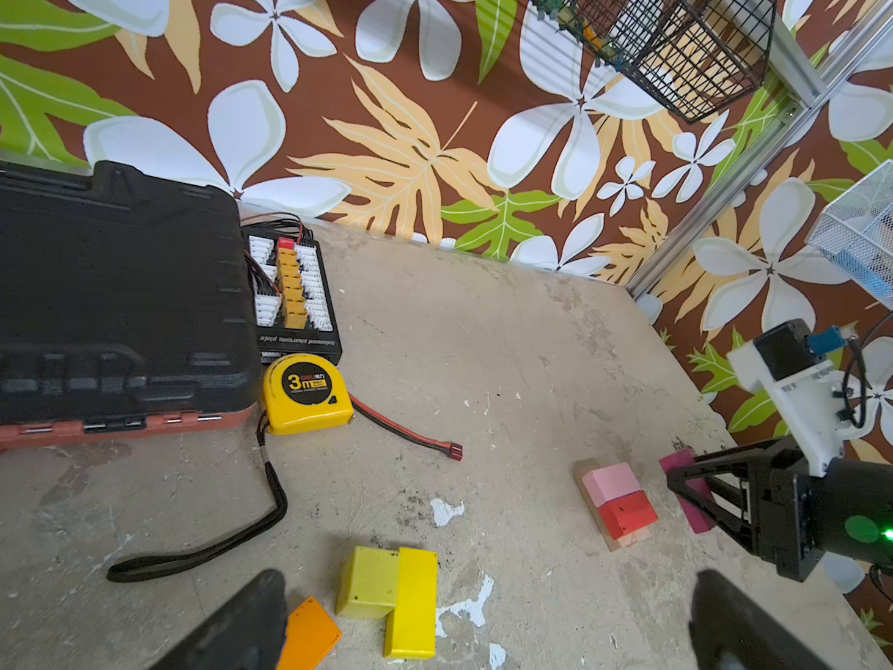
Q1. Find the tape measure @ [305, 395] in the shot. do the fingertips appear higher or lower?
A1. lower

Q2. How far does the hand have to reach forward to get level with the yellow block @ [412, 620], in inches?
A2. 4.0 inches

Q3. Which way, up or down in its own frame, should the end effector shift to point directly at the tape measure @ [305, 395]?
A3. down

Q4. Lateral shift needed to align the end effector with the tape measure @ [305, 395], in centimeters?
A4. left 12.9 centimeters

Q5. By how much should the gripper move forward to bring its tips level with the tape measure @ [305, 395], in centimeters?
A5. 19.6 centimeters

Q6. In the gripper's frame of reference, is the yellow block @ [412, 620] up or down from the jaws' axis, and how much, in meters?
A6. down 0.161 meters

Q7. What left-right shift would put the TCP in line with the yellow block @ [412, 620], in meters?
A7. left 0.046 meters

